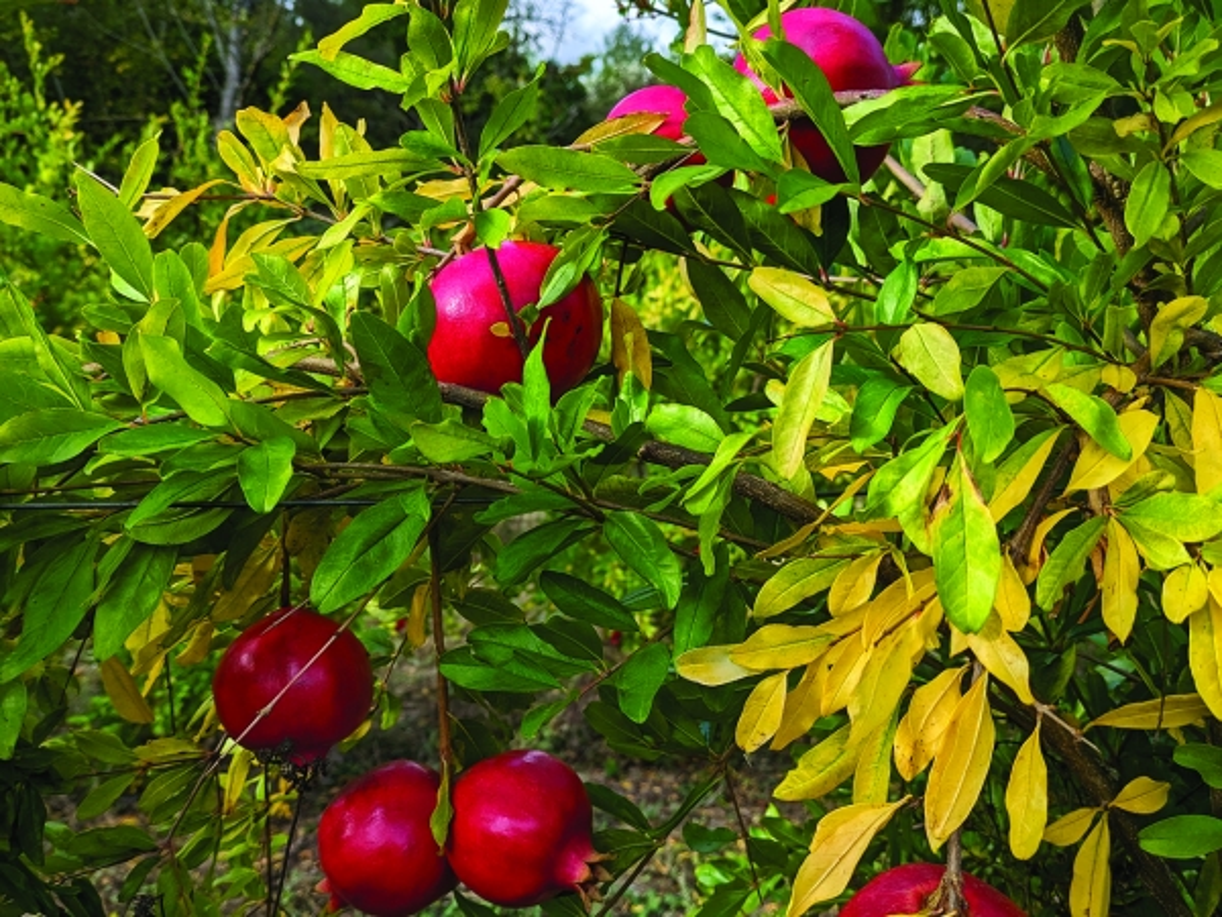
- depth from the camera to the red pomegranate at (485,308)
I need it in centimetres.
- Roughly 79.5 centimetres.
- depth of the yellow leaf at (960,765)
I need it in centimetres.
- Roughly 68.7 centimetres.
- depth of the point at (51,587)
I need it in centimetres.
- Roughly 77.0 centimetres.
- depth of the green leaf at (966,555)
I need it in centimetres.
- Roughly 61.6 centimetres.
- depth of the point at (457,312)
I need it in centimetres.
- Roughly 80.1 centimetres.
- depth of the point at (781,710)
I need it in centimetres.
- Roughly 74.2 centimetres.
